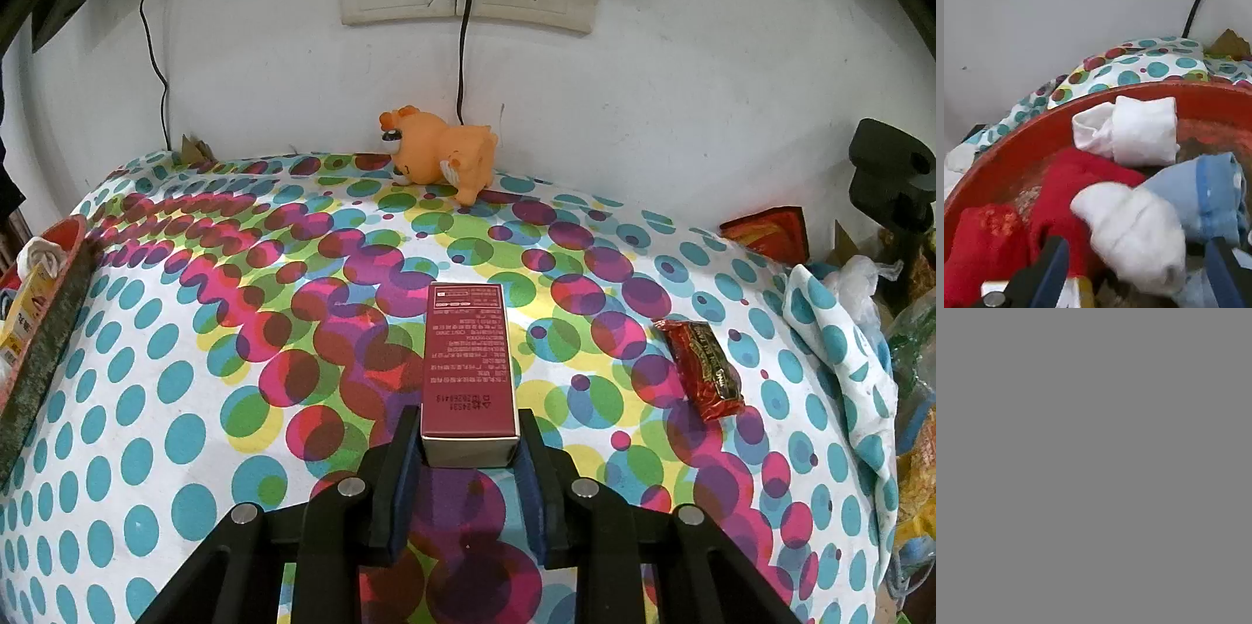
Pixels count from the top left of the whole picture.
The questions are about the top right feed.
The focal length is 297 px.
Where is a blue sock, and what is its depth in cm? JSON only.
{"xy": [1204, 195], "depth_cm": 16.3}
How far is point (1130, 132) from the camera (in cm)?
21.6
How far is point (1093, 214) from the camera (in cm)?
14.7
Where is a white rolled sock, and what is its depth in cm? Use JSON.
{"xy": [1131, 234], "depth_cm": 13.2}
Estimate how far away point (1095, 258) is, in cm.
16.1
